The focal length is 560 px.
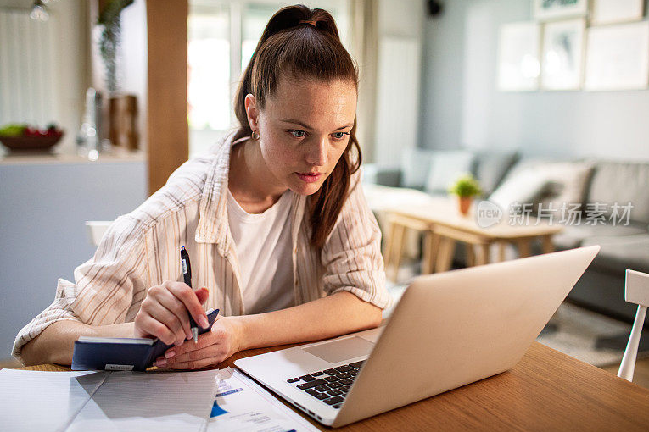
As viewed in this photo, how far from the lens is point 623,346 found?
2.84 metres

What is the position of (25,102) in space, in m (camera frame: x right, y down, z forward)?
(-2.63, -1.00, 4.94)

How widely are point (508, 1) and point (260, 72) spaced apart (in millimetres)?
4866

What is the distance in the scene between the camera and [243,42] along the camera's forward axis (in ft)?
19.9

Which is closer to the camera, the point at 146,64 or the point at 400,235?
the point at 146,64

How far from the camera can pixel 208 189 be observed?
1.15m

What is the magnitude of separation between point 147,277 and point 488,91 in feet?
16.7

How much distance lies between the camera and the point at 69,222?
7.60 ft

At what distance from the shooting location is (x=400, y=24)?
6.39 meters

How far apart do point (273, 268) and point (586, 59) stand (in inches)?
164

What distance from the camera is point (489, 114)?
5.56 m

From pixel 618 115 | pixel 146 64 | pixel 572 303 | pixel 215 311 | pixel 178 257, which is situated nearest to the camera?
pixel 215 311

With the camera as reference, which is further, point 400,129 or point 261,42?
point 400,129

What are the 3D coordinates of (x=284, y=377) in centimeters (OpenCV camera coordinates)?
(-6, 24, 83)

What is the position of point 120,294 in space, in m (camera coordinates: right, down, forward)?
(-0.37, 0.14, 1.02)

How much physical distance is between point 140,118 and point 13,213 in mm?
637

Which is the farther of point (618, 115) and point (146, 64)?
point (618, 115)

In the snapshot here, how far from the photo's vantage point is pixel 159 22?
213 centimetres

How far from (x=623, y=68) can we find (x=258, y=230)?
156 inches

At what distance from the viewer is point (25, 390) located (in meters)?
0.76

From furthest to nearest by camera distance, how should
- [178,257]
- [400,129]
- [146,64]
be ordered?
[400,129] > [146,64] > [178,257]

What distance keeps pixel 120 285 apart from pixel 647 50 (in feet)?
13.9

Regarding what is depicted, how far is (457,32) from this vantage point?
596 centimetres
